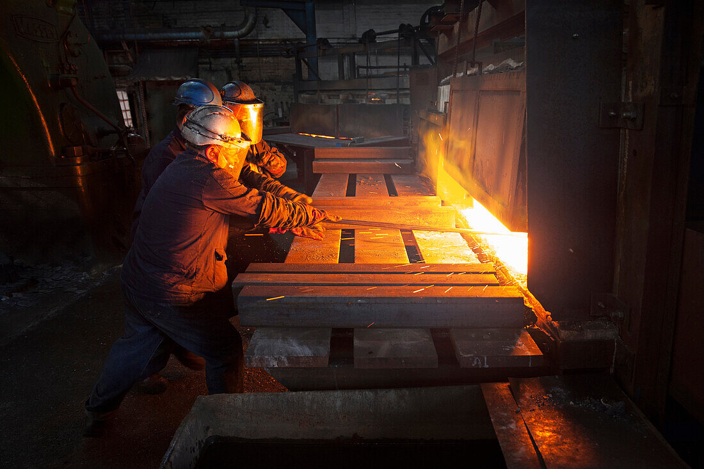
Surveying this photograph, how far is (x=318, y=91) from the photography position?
925cm

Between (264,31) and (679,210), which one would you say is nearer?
(679,210)

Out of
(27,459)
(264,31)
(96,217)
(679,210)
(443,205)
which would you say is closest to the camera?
(679,210)

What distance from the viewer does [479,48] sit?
4891 mm

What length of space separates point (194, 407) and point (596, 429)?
1367 mm

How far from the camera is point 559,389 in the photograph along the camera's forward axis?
1689mm

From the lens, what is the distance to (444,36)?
381 centimetres

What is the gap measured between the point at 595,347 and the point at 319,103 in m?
8.30

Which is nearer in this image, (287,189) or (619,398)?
(619,398)

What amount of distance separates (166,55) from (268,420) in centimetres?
1464

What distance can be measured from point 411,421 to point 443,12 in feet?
8.16

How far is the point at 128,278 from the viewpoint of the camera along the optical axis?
7.97 ft

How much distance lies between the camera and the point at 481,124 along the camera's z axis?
8.38ft

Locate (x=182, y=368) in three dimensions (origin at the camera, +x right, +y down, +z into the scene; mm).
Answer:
(-1213, 959, 3426)

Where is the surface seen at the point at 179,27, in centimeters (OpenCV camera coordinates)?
(-506, -608, 1402)

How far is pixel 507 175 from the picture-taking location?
2.07 metres

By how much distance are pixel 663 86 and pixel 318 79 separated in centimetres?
888

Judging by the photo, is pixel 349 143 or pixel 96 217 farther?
pixel 349 143

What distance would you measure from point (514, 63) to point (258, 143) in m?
2.17

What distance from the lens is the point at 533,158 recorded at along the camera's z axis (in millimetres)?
1688

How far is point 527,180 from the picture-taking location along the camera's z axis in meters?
1.69

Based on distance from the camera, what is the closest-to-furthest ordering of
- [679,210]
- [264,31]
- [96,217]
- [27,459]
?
1. [679,210]
2. [27,459]
3. [96,217]
4. [264,31]

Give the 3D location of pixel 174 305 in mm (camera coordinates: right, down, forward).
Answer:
(-865, 346, 2328)
